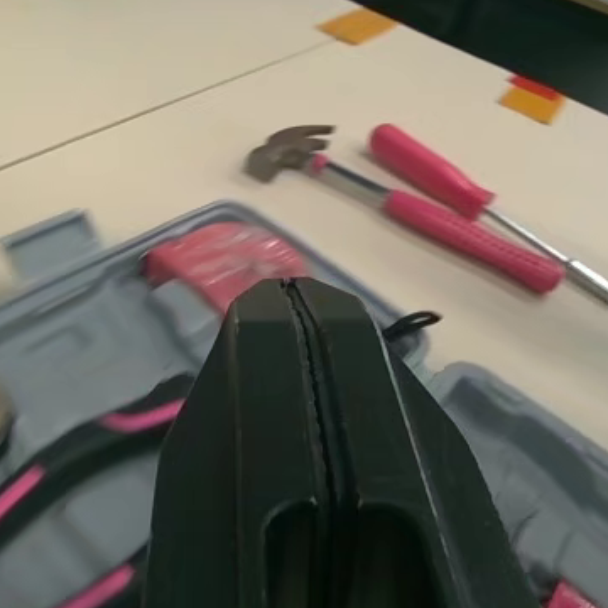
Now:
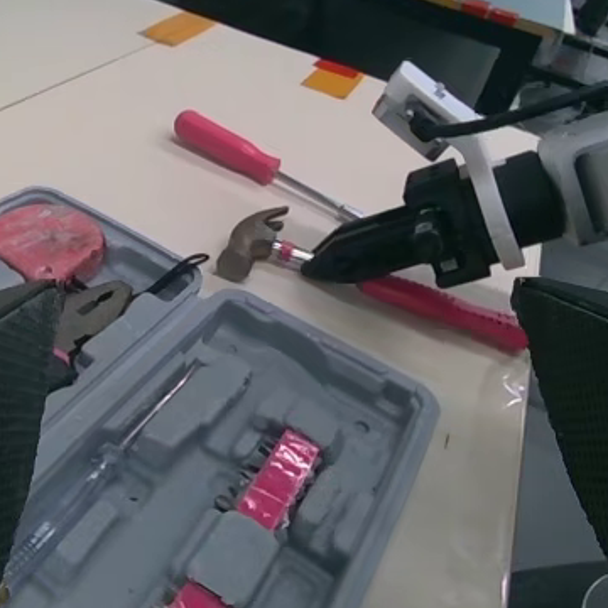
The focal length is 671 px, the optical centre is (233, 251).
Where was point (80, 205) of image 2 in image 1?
[280, 229]
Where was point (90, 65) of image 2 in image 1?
[268, 58]
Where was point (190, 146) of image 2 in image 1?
[384, 164]
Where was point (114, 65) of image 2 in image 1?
[293, 60]
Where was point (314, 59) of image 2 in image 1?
[508, 75]
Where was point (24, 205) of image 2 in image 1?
[216, 221]
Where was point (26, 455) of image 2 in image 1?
on the gripper
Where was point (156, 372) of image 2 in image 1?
hidden
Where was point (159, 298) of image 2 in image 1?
hidden
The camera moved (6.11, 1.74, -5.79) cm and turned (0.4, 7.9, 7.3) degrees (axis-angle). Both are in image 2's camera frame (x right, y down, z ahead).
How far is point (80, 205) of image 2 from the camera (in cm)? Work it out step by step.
Match in image 1: (280, 229)
Lens distortion: small
With the camera's turn undone = (280, 229) rotated by (-0.4, -7.9, -7.3) degrees = (185, 234)
Shift in x = 185 − 80 = 105 px
Pixels from centre = 185 − 233 = -48 px
Depth = (focal length × move right − pixels from centre × move ahead) ÷ shift = (671 × 6.11 − (-48) × (-5.79)) ÷ 105 = (4099.81 − 277.92) ÷ 105 = 3821.89 ÷ 105 = 36.4 cm
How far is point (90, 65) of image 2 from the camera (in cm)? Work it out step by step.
Match in image 1: (268, 58)
Lens distortion: small
With the camera's turn undone = (268, 58) rotated by (-0.4, -7.9, -7.3) degrees = (151, 65)
Shift in x = 151 − 90 = 61 px
Pixels from centre = 151 − 233 = -82 px
Depth = (focal length × move right − pixels from centre × move ahead) ÷ shift = (671 × 6.11 − (-82) × (-5.79)) ÷ 61 = (4099.81 − 474.78) ÷ 61 = 3625.03 ÷ 61 = 59.4 cm
